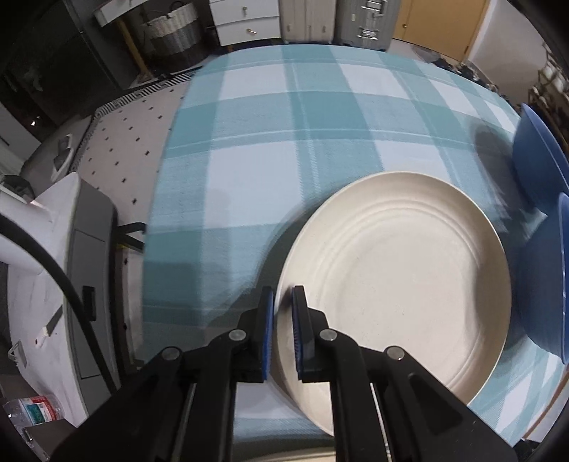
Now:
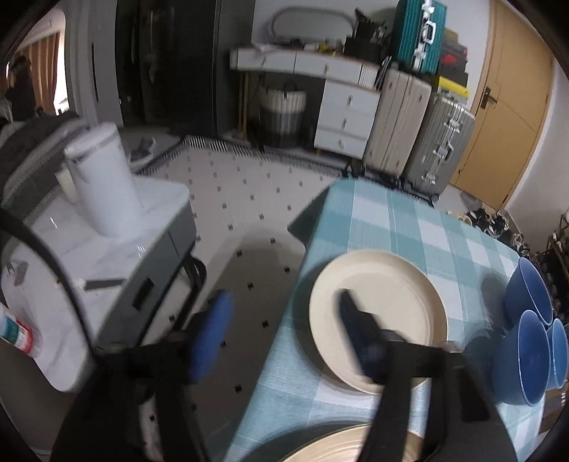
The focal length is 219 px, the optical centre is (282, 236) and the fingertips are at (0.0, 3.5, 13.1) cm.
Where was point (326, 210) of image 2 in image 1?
[182, 109]
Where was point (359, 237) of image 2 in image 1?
[231, 123]
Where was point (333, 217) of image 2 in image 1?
[190, 113]
